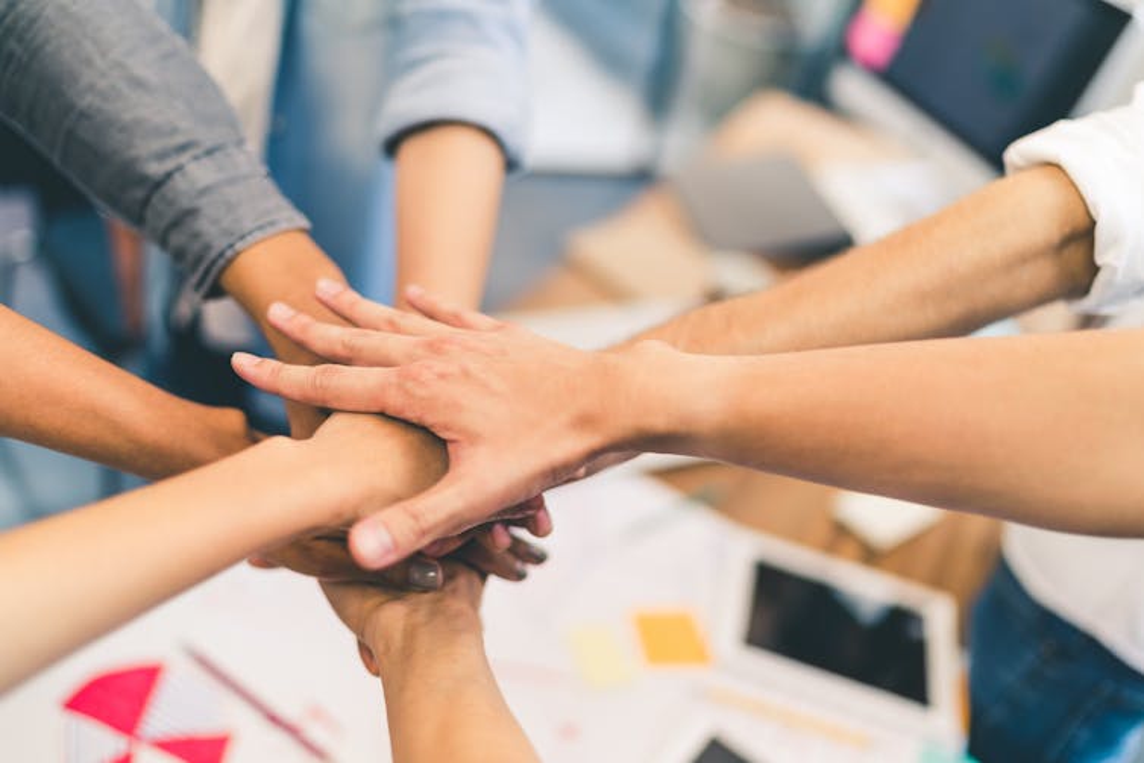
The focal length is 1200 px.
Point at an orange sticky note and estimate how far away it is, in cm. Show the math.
Location: (671, 639)
Edge pixels: (636, 622), (710, 657)
Span in the image = √((710 − 636)² + (657 − 622)²) = 82 px
Actual span ≈ 6.9 cm
Distance from the camera = focal length × actual span / span in the image = 1200 × 6.9 / 82 = 101.0 cm
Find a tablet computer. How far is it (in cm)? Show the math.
Location: (841, 637)
Edge pixels: (726, 580), (956, 692)
Span in the image = √((956 − 726)² + (692 − 580)²) = 256 px
Actual span ≈ 21.7 cm
Distance from the camera = focal length × actual span / span in the image = 1200 × 21.7 / 256 = 101.7 cm
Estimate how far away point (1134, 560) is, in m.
0.910
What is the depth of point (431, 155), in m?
1.097
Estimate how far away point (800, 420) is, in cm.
81.5
